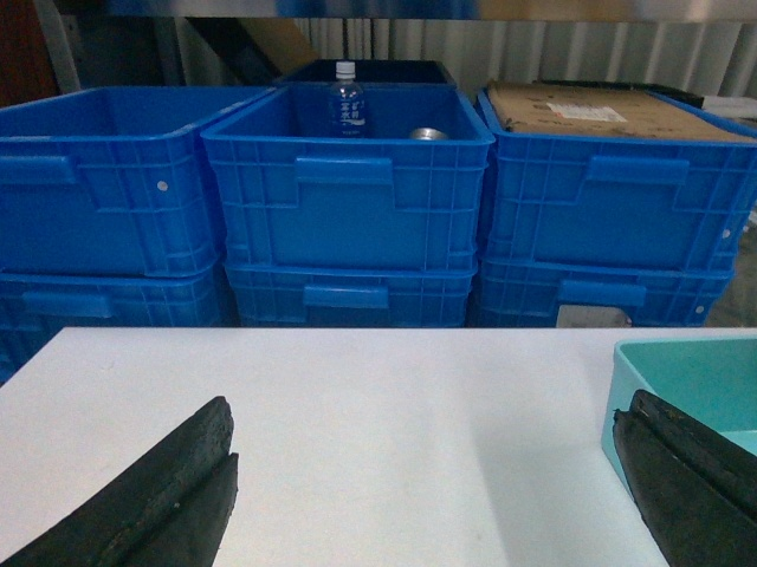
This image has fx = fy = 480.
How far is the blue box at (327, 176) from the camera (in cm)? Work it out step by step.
True span ~ 29.1 cm
Opposite edges: (217, 174), (481, 179)
Apparent span = sqrt((481 - 217)**2 + (179 - 174)**2) = 264 px
Depth = focal length * true span / apparent span = 480 * 29.1 / 264 = 52.9 cm
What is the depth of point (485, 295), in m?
0.64
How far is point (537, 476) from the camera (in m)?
0.39
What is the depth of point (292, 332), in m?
0.56
